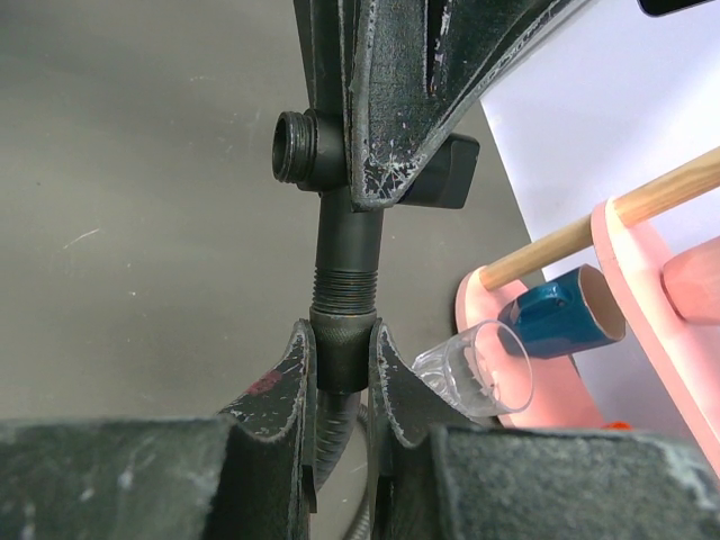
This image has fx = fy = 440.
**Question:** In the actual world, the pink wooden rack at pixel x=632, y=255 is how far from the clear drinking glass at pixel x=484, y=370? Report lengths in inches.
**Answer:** 6.8

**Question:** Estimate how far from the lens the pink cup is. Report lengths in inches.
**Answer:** 15.2

